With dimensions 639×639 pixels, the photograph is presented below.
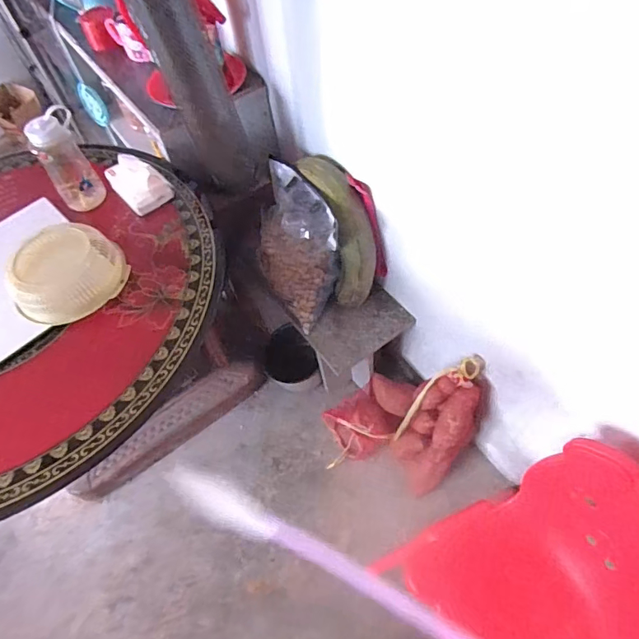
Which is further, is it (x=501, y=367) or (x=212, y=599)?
(x=212, y=599)

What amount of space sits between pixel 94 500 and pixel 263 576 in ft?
1.670

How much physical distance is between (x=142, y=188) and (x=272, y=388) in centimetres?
70.4

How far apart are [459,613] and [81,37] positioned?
1825mm

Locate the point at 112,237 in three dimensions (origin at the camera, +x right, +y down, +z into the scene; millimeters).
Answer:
(-457, -181, 1056)

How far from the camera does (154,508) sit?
4.414 ft

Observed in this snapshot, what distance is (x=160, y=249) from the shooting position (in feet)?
3.437

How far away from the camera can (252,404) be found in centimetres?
147.8

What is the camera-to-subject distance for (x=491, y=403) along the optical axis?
115.2 centimetres

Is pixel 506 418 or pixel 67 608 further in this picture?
pixel 67 608

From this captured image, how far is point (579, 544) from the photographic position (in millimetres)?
851

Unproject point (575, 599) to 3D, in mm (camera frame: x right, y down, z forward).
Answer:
(448, 492, 838)

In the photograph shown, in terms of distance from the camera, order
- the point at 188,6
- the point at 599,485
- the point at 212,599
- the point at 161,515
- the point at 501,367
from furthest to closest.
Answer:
the point at 161,515, the point at 212,599, the point at 501,367, the point at 188,6, the point at 599,485

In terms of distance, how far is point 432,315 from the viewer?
3.989 feet

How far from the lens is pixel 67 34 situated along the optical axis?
150.3cm

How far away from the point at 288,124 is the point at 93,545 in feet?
4.039

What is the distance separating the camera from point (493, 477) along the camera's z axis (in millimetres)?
1280

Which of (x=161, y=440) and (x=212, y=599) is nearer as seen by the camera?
(x=212, y=599)

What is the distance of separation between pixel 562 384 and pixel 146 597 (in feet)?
3.610

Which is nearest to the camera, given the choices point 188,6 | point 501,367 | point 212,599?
point 188,6

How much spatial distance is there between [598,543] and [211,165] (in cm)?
107.9

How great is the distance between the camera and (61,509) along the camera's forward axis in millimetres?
1297

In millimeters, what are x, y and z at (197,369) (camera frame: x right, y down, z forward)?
(-350, 143, 1369)
